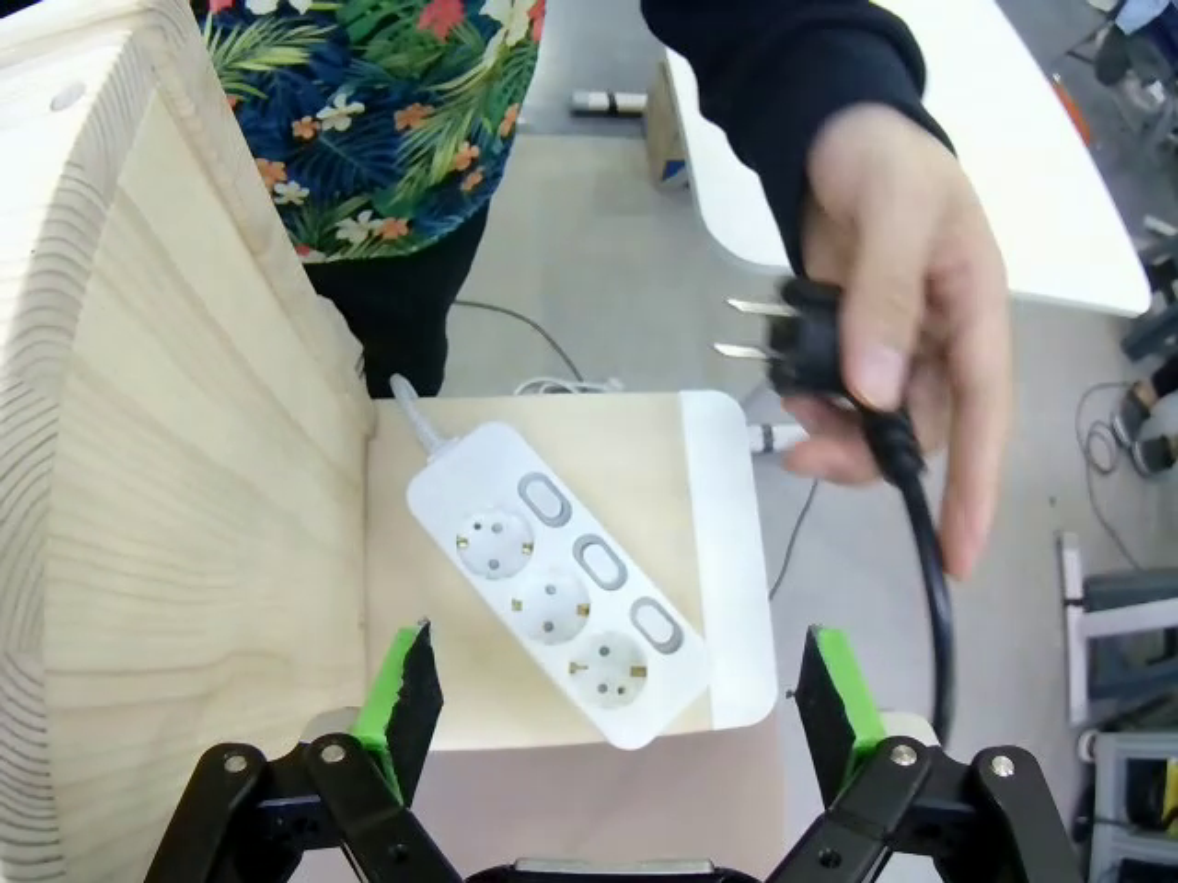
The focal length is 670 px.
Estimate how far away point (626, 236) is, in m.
1.54
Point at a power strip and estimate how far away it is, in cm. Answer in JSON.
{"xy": [558, 580], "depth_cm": 32.2}
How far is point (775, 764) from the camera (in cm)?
39.6
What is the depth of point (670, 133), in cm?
149.0
